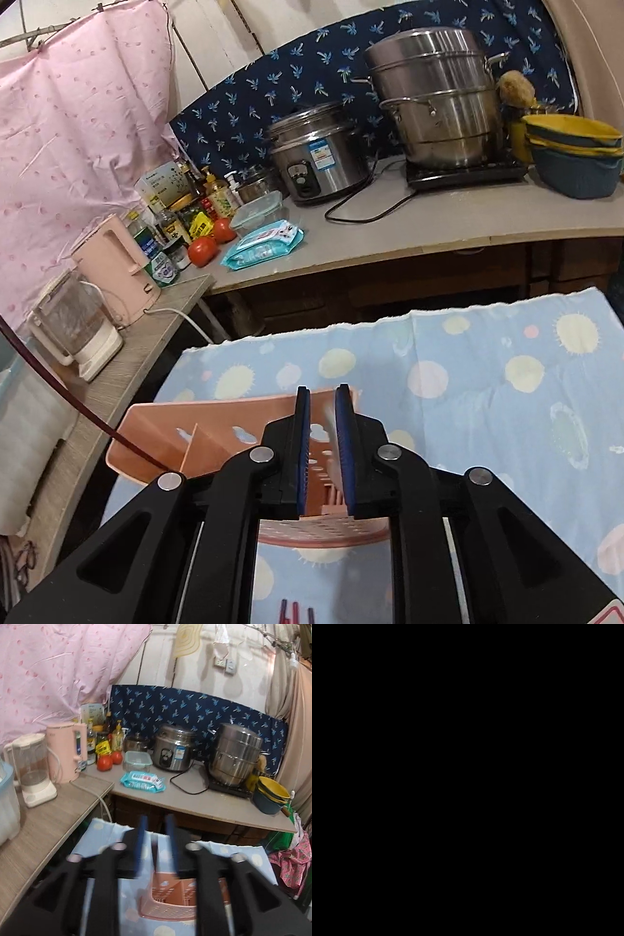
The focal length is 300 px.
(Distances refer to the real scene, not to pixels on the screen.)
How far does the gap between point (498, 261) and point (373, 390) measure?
430 millimetres

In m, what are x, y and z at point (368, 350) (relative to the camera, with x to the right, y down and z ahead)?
(0.068, 0.047, 0.355)

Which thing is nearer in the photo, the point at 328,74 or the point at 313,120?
the point at 313,120

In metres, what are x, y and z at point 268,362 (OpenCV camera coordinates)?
(-0.059, 0.069, 0.403)

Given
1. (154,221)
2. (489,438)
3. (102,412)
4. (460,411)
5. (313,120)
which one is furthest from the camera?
(154,221)

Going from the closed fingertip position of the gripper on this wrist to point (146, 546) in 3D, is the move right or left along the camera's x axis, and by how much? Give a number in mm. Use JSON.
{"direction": "left", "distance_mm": 37}

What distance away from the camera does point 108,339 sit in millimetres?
565

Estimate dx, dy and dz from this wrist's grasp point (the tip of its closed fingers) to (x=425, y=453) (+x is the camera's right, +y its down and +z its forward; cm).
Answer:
(9.8, 8.6, 10.4)

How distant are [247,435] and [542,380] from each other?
27.8 cm

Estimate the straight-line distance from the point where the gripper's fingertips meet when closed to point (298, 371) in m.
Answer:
0.247

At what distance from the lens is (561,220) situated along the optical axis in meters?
0.353

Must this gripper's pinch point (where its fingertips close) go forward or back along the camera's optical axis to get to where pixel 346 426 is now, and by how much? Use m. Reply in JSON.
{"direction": "back", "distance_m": 0.044}

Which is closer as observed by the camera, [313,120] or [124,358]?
[124,358]

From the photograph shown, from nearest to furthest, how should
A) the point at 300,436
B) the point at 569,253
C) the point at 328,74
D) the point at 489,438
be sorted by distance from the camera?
1. the point at 300,436
2. the point at 489,438
3. the point at 569,253
4. the point at 328,74

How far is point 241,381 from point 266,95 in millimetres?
946

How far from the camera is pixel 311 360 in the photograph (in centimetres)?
37.8

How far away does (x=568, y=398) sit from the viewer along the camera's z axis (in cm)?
19.7

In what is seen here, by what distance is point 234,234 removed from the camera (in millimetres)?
845

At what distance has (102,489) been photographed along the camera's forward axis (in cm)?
32.9

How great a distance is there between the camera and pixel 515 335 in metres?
0.279

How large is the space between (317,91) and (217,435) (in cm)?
99.6

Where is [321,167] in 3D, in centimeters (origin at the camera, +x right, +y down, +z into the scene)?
(2.3, -36.7, 69.4)

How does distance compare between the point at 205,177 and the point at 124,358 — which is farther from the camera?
the point at 205,177

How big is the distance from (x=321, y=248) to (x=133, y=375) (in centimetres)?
42.3

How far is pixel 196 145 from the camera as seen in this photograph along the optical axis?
1.022 meters

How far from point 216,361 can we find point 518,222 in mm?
548

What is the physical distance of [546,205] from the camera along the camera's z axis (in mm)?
399
